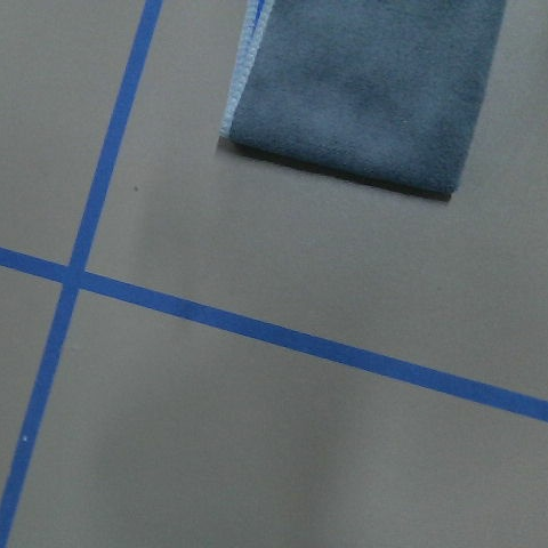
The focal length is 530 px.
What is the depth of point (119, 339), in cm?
28.7
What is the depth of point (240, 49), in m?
0.287
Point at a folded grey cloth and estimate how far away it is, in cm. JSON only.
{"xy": [365, 81], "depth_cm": 27.0}
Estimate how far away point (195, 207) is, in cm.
28.7
